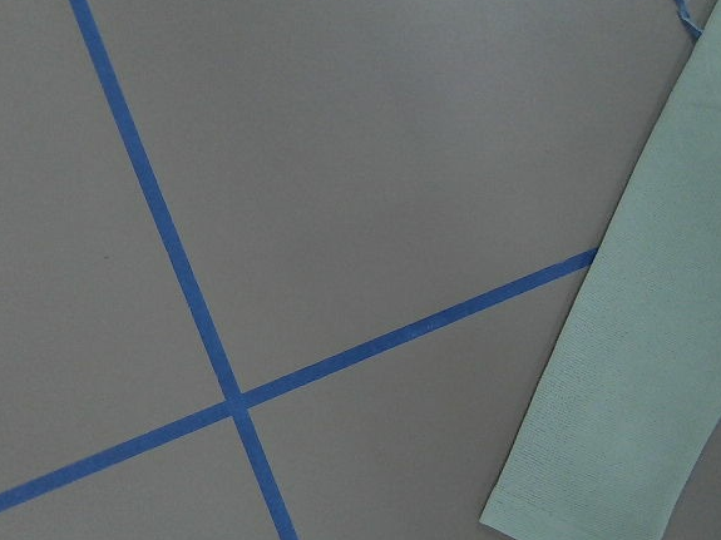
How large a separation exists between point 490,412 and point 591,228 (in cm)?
14.6

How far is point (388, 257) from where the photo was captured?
38.4 centimetres

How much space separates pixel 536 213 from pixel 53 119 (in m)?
0.317

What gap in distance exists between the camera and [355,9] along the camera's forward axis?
0.399 meters

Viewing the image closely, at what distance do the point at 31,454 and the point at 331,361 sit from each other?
0.185m

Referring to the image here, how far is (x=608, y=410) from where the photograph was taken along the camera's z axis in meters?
0.390

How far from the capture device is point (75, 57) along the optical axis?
0.372 metres

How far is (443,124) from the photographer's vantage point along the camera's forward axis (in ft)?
1.307

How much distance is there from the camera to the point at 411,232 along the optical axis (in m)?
0.388

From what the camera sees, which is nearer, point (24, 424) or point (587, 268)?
point (24, 424)

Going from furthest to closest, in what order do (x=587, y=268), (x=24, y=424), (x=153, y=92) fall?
(x=587, y=268) > (x=153, y=92) > (x=24, y=424)

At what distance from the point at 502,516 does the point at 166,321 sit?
249 mm

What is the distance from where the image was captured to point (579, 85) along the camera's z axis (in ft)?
1.360

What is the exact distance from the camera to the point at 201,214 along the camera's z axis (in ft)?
1.221

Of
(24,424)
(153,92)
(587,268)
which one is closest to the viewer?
(24,424)

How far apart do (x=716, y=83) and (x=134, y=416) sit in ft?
1.524

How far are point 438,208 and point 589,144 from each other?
0.398 ft

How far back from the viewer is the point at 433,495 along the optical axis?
372 millimetres

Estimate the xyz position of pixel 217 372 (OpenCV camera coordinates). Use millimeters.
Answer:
(-89, 64, 363)

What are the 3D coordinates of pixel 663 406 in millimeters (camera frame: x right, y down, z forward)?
(209, 94, 394)

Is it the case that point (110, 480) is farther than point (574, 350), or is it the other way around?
point (574, 350)

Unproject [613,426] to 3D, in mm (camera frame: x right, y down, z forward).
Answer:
(172, 106, 389)
